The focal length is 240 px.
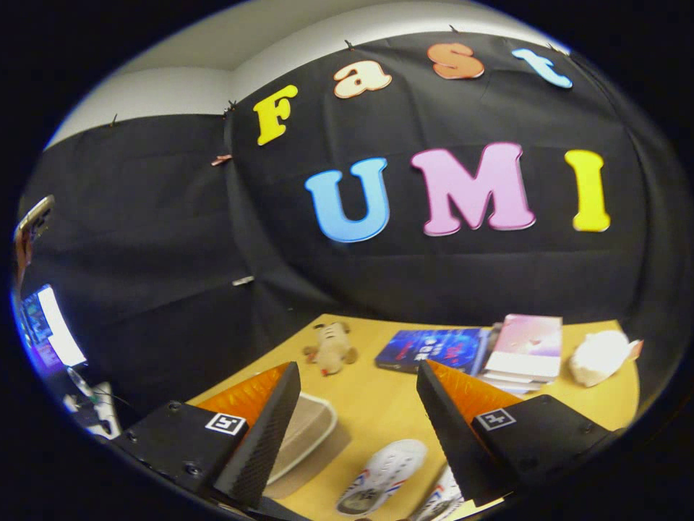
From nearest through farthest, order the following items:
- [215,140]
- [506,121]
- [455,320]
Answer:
[506,121] < [455,320] < [215,140]

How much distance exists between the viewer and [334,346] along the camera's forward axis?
64.8 centimetres

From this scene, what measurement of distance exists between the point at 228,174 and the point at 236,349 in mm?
1102

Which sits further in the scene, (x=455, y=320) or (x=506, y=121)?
(x=455, y=320)

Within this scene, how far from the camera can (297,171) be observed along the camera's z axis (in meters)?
0.985

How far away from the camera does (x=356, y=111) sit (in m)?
0.773

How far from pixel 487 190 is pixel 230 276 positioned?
1202mm

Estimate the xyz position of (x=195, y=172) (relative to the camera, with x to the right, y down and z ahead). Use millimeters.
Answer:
(-834, -556, 1020)

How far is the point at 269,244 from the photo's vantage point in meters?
1.194

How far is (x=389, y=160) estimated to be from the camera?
0.764 metres

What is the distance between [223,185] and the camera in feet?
3.825

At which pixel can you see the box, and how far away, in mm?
(304, 433), 269 mm

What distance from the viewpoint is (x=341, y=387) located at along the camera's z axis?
529mm

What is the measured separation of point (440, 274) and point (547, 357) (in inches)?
19.72

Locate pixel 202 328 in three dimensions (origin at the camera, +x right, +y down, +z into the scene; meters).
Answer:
(-0.685, 0.353, 0.926)

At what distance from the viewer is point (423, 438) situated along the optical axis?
306 mm

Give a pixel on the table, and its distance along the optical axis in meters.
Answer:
[384,405], 0.431 meters

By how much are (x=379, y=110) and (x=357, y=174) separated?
0.318 meters

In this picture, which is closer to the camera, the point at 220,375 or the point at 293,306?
the point at 220,375
